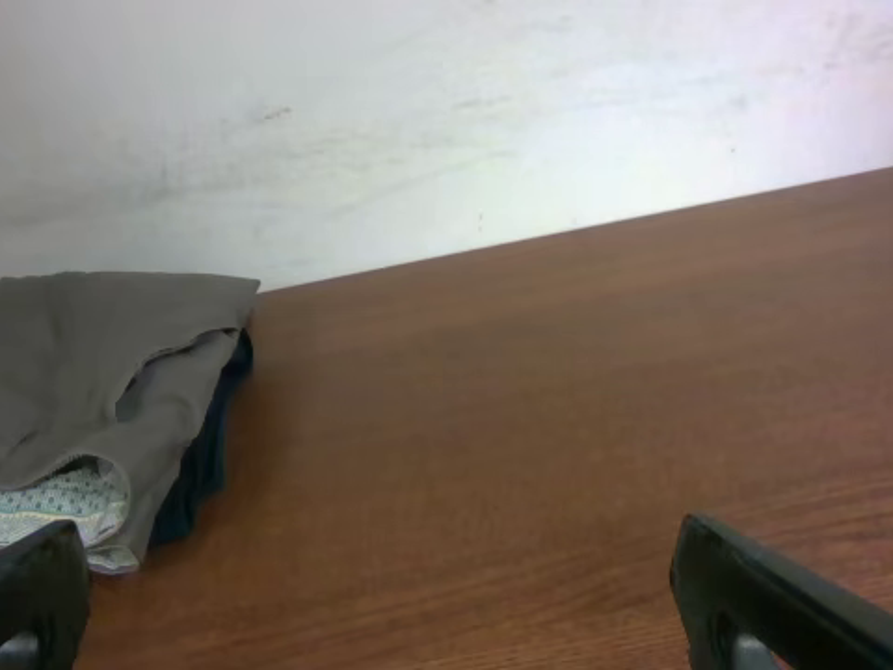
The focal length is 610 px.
To center on the grey-brown garment @ <4, 378>, the arm must translate left.
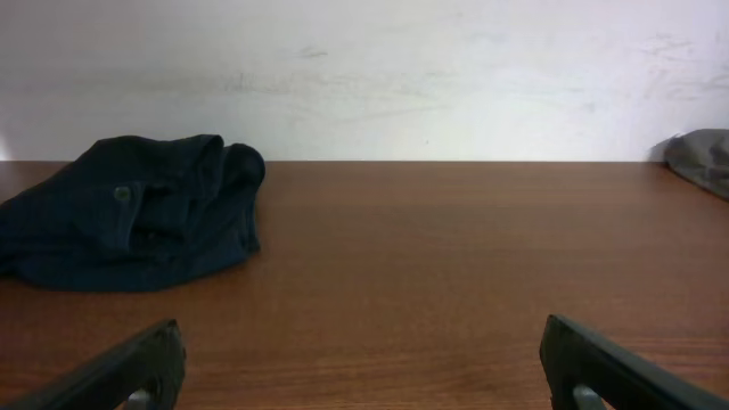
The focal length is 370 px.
To center on the dark garment @ <134, 222>, the arm must translate left.
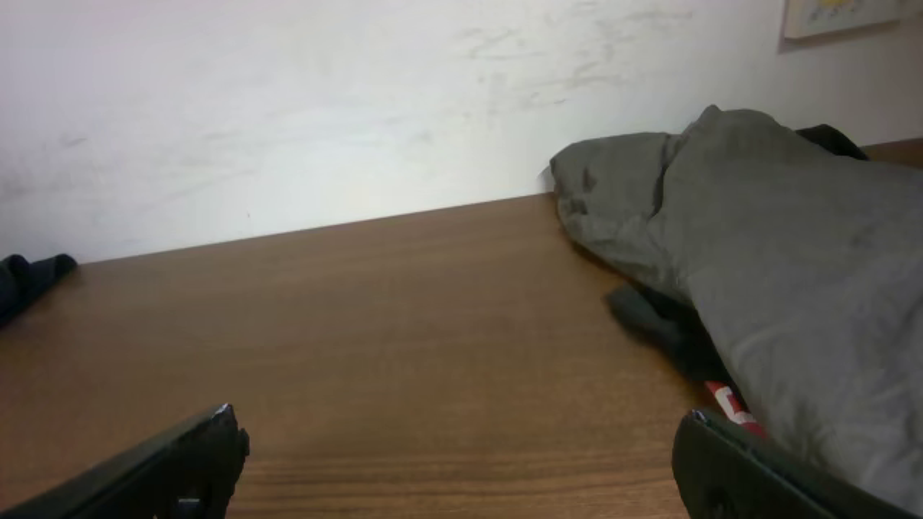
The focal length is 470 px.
To center on the grey-brown garment @ <765, 228>, the arm must translate right.
